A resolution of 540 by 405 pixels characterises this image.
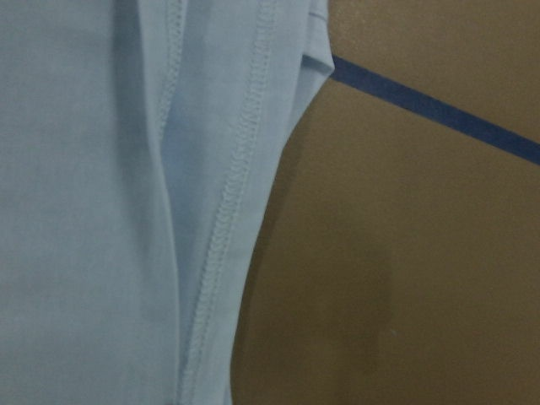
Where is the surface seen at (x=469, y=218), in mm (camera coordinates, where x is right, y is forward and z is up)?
(92, 181, -8)

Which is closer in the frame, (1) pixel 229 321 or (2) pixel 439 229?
(1) pixel 229 321

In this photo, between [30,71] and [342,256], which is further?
[342,256]

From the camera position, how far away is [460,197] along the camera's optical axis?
180 millimetres

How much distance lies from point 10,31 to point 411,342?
0.647 feet

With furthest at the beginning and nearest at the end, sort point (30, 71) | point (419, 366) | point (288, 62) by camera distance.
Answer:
point (419, 366)
point (288, 62)
point (30, 71)

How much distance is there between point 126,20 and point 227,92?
1.70 inches

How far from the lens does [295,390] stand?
0.160 metres

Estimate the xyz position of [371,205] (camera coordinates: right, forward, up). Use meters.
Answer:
(0.043, 0.168, -0.002)

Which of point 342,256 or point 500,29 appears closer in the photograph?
point 342,256

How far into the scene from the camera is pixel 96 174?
0.138m

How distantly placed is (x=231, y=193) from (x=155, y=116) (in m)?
0.040

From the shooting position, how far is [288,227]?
0.159 m

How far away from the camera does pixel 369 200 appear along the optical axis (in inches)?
6.61

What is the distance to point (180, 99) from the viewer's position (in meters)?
0.145

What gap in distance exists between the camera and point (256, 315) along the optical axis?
15.5 cm

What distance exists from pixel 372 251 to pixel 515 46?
0.404ft

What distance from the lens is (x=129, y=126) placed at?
141mm

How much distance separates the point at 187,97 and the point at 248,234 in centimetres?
5.7

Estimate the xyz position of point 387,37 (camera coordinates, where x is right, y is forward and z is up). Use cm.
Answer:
(5.1, 17.0, 7.1)

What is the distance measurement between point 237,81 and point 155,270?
78mm

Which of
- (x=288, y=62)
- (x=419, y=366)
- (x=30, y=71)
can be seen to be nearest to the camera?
(x=30, y=71)

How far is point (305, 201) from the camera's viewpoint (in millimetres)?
160
